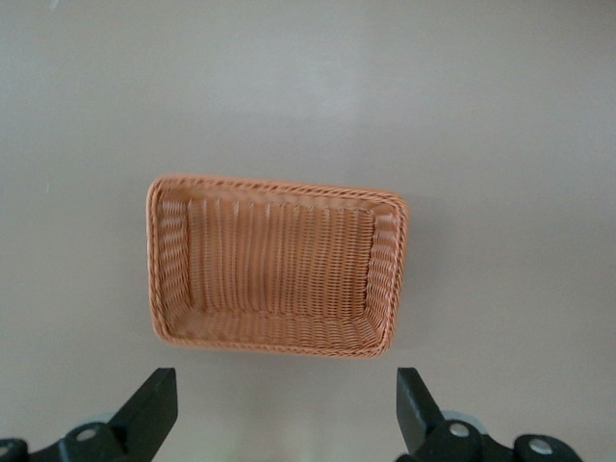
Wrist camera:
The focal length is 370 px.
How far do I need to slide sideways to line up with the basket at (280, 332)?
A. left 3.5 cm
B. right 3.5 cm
A
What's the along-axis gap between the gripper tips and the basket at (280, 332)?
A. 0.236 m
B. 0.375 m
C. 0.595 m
B
